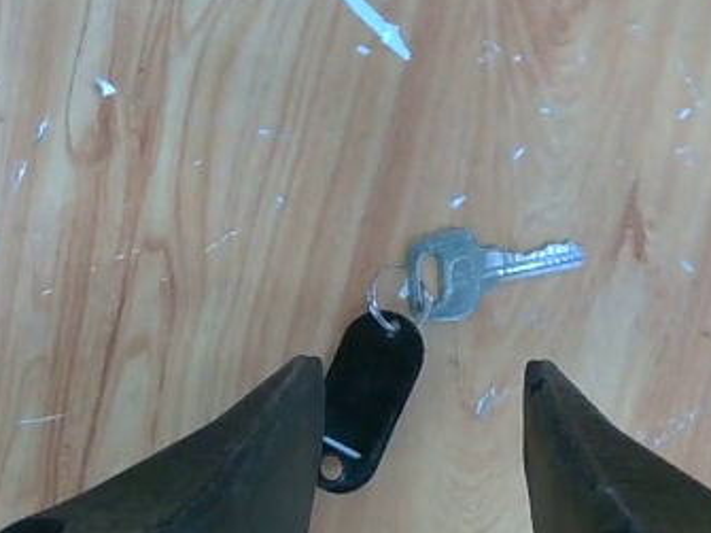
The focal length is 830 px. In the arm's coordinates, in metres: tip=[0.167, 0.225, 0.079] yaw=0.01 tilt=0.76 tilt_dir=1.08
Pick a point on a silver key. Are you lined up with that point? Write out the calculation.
Silver key: at (474, 268)
Spot straight below the gripper: (320, 296)
Gap right in the picture ≈ 0.042 m
Gap up in the picture ≈ 0.004 m
Picture right, in the arm's axes = (cos(yaw), sin(yaw)) = (cos(0.01), sin(0.01)) = (1.000, 0.010)
Picture up, in the arm's axes = (-sin(yaw), cos(yaw)) = (-0.010, 1.000)
Move = gap right × picture right + gap up × picture up = 0.042 × (1.000, 0.010) + 0.004 × (-0.010, 1.000) = (0.042, 0.004) m
New position = tip + move = (0.167, 0.225) + (0.042, 0.004) = (0.209, 0.229) m
Length of the move = √(0.042² + 0.004²) = 0.042 m
Lined up (within 0.02 m)? 0.042 ≥ 0.02, so no
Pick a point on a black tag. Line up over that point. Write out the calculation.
Black tag: at (370, 379)
Spot straight below the gripper: (320, 296)
Gap right in the picture ≈ 0.010 m
Gap up in the picture ≈ -0.020 m
Picture right, in the arm's axes = (cos(yaw), sin(yaw)) = (cos(0.01), sin(0.01)) = (1.000, 0.010)
Picture up, in the arm's axes = (-sin(yaw), cos(yaw)) = (-0.010, 1.000)
Move = gap right × picture right + gap up × picture up = 0.010 × (1.000, 0.010) + (-0.020) × (-0.010, 1.000) = (0.010, -0.020) m
New position = tip + move = (0.167, 0.225) + (0.010, -0.020) = (0.177, 0.205) m
Length of the move = √(0.010² + (-0.020)²) = 0.022 m
Lined up before moving (within 0.02 m)? 0.022 ≥ 0.02, so no
